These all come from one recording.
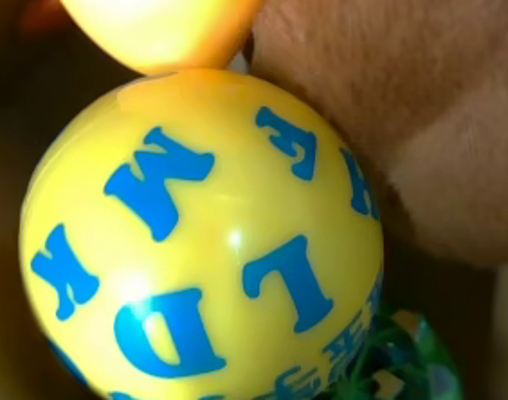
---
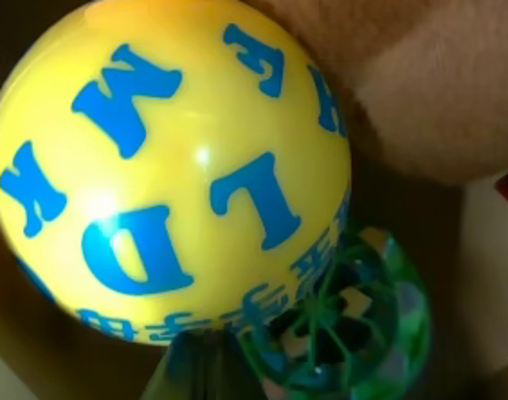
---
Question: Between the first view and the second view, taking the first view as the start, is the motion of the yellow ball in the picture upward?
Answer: yes

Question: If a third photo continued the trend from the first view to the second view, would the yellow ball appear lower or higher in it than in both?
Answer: higher

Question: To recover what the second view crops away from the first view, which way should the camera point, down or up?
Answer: up

